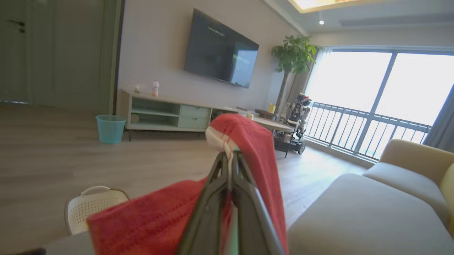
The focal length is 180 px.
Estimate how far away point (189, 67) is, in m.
2.07
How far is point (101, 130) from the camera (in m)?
1.72
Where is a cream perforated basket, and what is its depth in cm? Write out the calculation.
Pixel: (86, 204)
Edge pixels: (66, 224), (114, 189)
Apparent span = sqrt((114 - 66)**2 + (224 - 189)**2) = 59 px
True span ~ 24.9 cm
Distance = focal length * true span / apparent span = 180 * 24.9 / 59 = 76.0 cm
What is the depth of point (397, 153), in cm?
201.1
